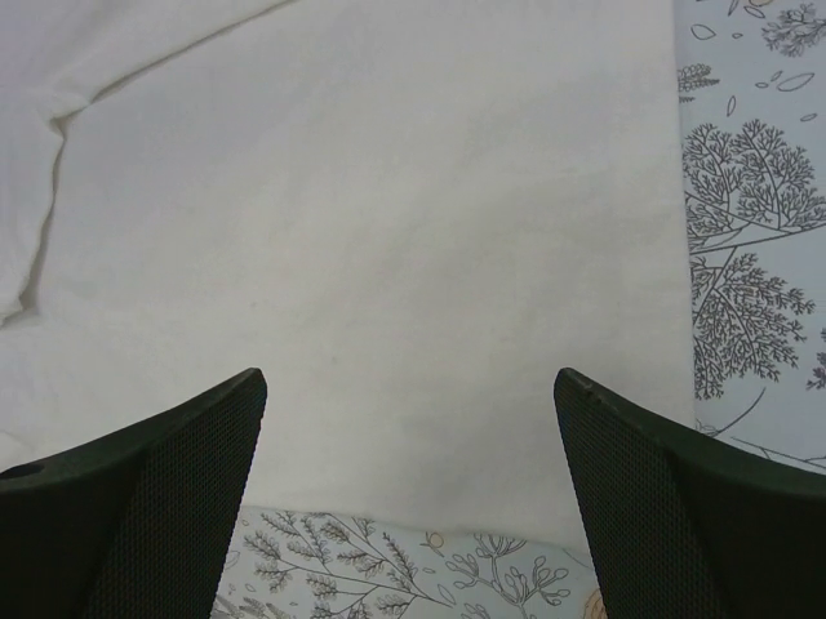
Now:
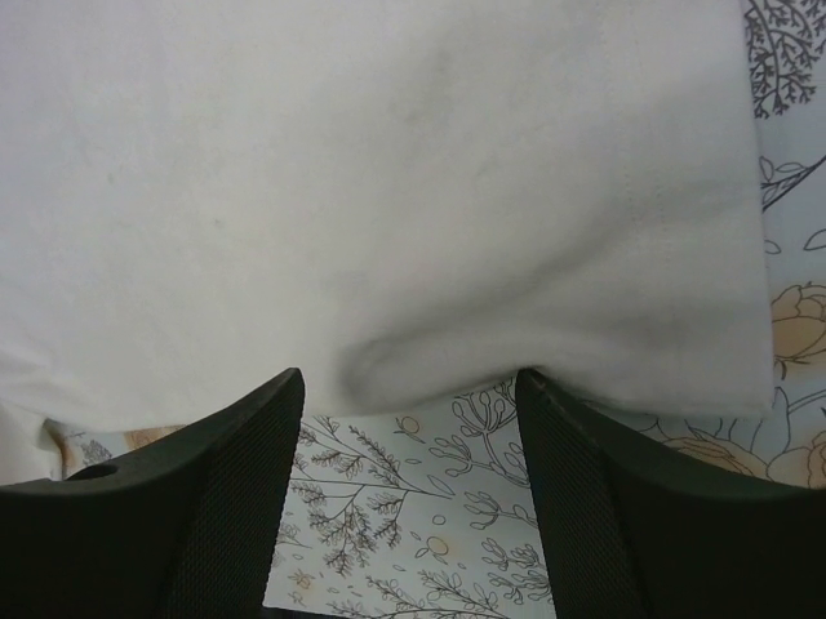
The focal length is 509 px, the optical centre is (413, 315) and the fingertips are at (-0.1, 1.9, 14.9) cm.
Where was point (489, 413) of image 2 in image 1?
[502, 542]
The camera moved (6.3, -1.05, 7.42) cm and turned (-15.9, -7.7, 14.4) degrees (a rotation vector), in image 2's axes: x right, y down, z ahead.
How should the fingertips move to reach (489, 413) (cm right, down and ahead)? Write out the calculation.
Same point in image 1: (502, 542)
Lens distortion: small
Corrected for the turn = (502, 542) rotated by (15.9, 7.7, -14.4) degrees = (600, 358)
Shift in x = 600 - 489 = 111 px
Pixels from centre = 600 - 413 = 187 px
Depth = (focal length × move right - pixels from centre × move ahead) / shift = (509 × 6.3 - 187 × 7.42) / 111 = (3206.7 - 1387.54) / 111 = 1819.16 / 111 = 16.4 cm
Right of the camera = (x - centre x) × depth / focal length = (489 - 413) × 16.4 / 509 = 2.4 cm
Down from the camera = (y - centre y) × depth / focal length = (413 - 315) × 16.4 / 509 = 3.2 cm
From the fingertips = (right, down, depth) - fingertips = (2.4, 3.2, 16.4) - (-0.1, 1.9, 14.9) = (2.5, 1.3, 1.5) cm
Would the fingertips close on that exact spot? no
